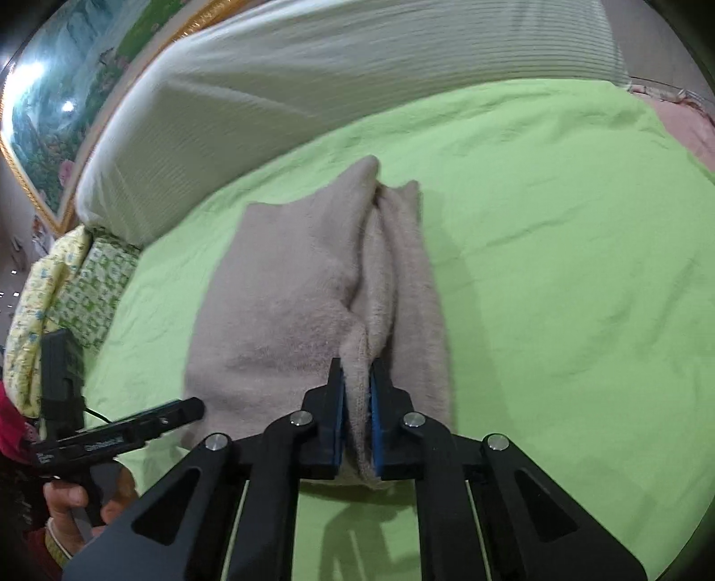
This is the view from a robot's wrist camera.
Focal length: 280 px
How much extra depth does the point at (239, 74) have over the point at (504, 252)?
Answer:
12.3 cm
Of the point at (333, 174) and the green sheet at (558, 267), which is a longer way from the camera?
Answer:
the point at (333, 174)
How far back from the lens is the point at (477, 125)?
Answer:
26.3 cm
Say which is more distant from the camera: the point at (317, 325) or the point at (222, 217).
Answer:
the point at (222, 217)
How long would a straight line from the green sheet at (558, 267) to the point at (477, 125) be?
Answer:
22.8 cm
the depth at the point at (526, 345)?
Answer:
12.5 cm
